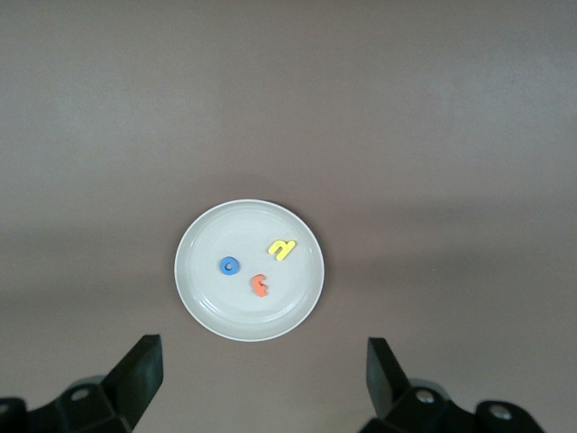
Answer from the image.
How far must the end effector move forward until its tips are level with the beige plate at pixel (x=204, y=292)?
approx. 317 millimetres

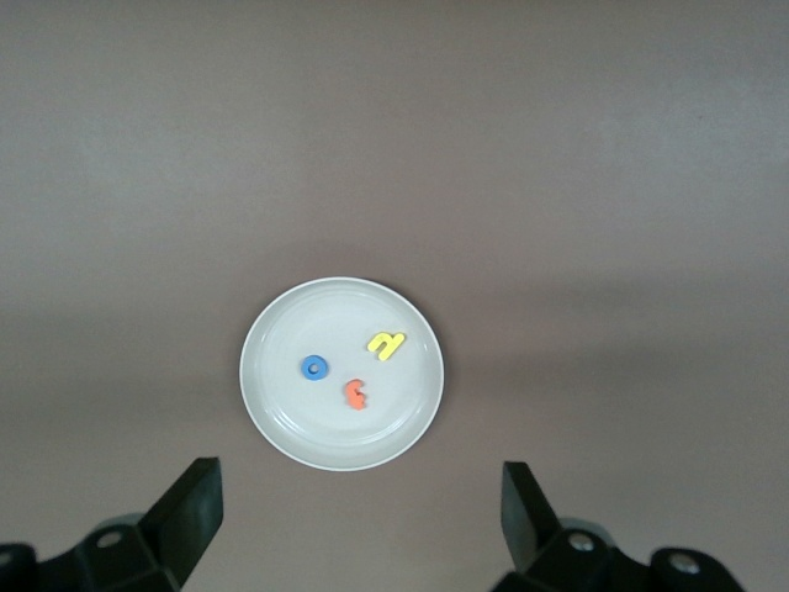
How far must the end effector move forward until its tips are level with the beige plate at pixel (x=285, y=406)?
approx. 318 millimetres

